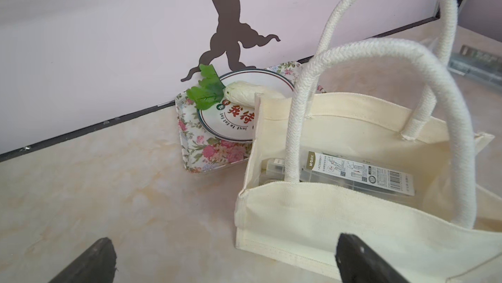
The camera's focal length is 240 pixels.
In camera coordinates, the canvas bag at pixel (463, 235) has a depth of 17.3 cm.
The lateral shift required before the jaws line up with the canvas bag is 17.8 cm to the right.
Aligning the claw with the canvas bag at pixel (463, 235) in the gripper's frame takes 17.8 cm to the right and 6.2 cm down.
